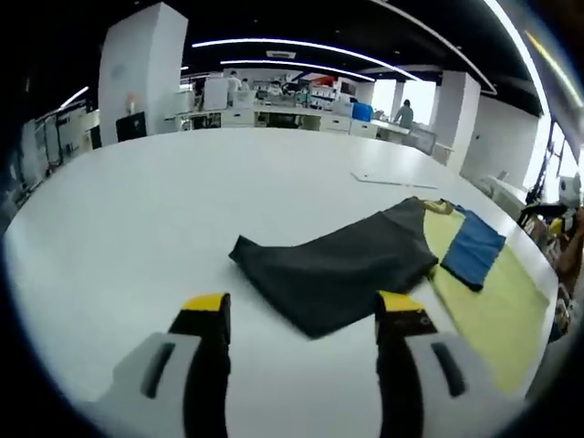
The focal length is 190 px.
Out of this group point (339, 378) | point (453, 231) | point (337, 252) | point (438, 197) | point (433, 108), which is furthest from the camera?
point (433, 108)

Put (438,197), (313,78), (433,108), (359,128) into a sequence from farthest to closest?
(313,78)
(433,108)
(359,128)
(438,197)

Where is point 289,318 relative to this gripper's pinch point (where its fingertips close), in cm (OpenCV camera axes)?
(-0.7, 4.1, 3.1)

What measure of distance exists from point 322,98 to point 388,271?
6.319m

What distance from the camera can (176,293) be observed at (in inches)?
6.05

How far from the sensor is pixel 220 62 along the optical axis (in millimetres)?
4385

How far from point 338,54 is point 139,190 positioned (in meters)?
6.566

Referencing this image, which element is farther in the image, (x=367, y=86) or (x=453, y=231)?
(x=367, y=86)

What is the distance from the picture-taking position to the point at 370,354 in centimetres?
12.8

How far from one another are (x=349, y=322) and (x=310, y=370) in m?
0.058

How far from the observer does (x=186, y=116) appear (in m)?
1.764

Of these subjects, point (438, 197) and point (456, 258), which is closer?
point (456, 258)

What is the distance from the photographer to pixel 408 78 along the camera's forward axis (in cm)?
420.5

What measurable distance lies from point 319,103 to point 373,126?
372.9 cm

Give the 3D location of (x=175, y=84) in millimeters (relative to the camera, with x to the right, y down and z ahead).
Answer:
(-1815, -1921, 1861)

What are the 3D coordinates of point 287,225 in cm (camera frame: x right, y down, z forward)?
(-1.7, 1.3, 26.8)

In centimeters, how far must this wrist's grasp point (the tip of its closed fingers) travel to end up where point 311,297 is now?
5.5

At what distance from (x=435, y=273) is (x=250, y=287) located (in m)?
0.238

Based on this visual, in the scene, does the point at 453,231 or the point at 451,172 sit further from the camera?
the point at 451,172

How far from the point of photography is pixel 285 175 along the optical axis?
411mm

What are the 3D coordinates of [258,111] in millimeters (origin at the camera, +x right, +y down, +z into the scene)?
(-482, -1213, 1970)

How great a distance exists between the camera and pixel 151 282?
154 mm

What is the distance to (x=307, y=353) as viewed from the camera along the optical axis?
129 millimetres

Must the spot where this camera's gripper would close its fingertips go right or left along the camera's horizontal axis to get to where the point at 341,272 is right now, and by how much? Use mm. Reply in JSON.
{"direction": "right", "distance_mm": 47}

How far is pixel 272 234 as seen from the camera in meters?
0.247

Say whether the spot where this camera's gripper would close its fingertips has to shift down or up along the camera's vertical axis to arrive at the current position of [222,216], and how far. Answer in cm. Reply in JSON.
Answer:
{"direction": "up", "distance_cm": 5.0}

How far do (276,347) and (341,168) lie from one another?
0.450m
